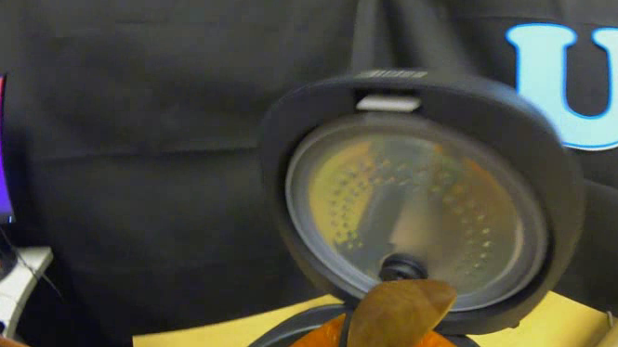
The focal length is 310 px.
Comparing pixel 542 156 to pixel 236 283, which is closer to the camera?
pixel 542 156

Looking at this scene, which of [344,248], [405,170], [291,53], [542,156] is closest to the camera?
[542,156]

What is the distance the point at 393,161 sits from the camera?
174 millimetres

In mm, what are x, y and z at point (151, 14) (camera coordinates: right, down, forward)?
(-504, -531, 670)

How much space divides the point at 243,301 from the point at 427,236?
102.6 centimetres

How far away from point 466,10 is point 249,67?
0.660m

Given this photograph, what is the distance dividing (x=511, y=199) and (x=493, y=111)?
2.37 inches

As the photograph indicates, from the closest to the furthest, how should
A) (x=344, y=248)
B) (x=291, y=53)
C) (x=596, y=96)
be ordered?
1. (x=344, y=248)
2. (x=596, y=96)
3. (x=291, y=53)

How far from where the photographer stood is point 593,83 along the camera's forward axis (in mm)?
378

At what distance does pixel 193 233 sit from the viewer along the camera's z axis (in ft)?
2.950

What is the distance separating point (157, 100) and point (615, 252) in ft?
4.198

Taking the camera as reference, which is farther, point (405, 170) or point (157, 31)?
point (157, 31)

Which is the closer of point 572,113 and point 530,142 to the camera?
point 530,142

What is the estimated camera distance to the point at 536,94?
49.4 centimetres

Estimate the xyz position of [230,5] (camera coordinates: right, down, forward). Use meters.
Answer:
(-0.283, -0.600, 0.780)

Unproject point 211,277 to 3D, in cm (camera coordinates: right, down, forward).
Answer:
(-35.9, 40.3, 94.9)

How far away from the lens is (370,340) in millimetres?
80

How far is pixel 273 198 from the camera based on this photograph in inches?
9.74

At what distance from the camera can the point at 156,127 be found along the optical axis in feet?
2.600

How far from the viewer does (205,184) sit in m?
0.898

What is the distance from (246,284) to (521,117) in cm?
109.0

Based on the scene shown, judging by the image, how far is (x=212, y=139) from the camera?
34.99 inches

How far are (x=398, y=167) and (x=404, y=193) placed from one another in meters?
0.023
